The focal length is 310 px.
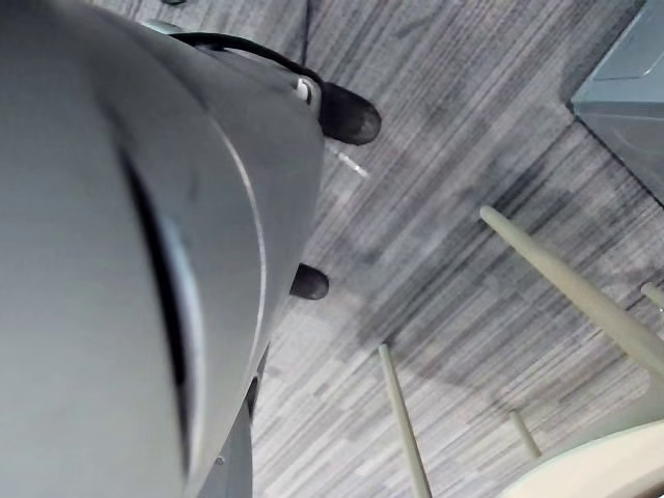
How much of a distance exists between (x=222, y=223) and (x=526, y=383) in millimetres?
987

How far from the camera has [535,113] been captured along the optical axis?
0.624 meters

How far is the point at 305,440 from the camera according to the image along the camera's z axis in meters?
0.926

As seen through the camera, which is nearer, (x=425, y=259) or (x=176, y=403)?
(x=176, y=403)

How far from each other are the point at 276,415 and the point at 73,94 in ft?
3.171

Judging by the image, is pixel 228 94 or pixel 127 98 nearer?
pixel 127 98

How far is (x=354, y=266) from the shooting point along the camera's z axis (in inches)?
27.76

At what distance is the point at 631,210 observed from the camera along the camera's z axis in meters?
0.665

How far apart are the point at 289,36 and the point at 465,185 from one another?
42.1cm

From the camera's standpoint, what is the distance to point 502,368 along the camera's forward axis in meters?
0.818

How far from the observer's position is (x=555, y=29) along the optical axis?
1.967 feet

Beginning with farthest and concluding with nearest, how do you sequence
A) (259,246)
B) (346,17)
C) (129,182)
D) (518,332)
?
(518,332), (346,17), (259,246), (129,182)

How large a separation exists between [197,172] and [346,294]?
2.193ft

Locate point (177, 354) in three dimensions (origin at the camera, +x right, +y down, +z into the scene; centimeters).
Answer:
(-3.3, 2.0, 6.4)

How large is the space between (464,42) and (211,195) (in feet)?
2.301

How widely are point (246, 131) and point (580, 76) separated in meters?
0.792

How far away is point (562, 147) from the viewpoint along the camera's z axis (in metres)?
0.635

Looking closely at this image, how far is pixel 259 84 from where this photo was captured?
0.464 ft

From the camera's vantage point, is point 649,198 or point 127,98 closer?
point 127,98

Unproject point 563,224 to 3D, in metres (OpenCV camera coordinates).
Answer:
(0.477, -0.071, 0.669)

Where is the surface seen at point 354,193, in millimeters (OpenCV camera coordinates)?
(26, -126, 612)

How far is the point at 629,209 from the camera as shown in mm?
665

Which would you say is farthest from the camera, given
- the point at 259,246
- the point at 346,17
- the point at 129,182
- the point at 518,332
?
the point at 518,332
